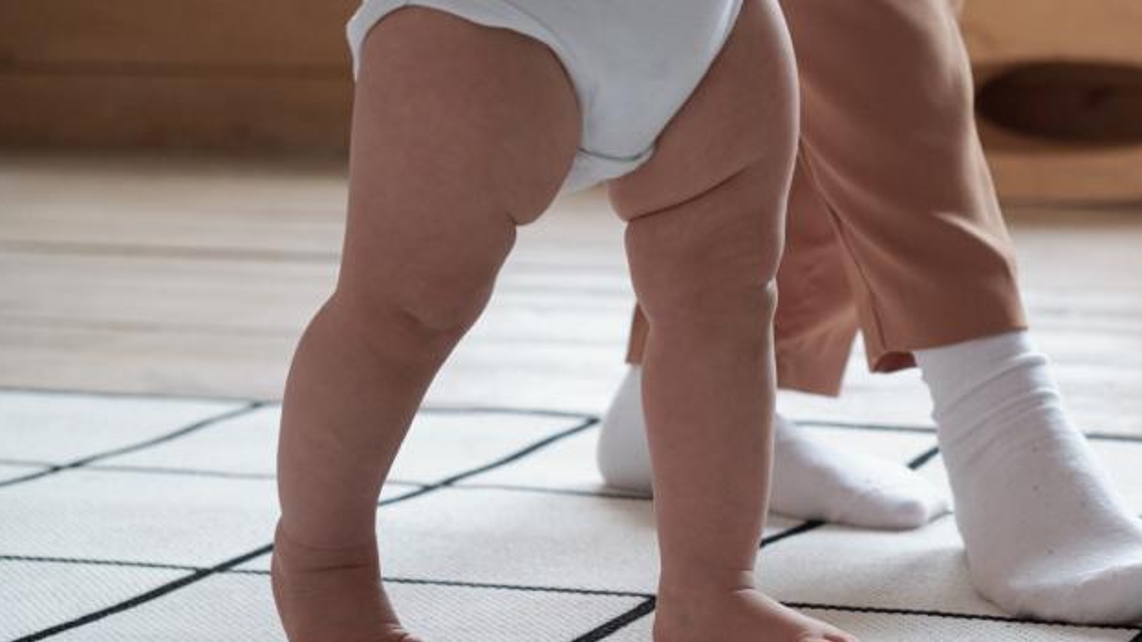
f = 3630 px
(1) What's the real length of the white ankle sock seen at (x=793, y=472), longest dimension? Roughly is fine.
Solution: 0.2 m.
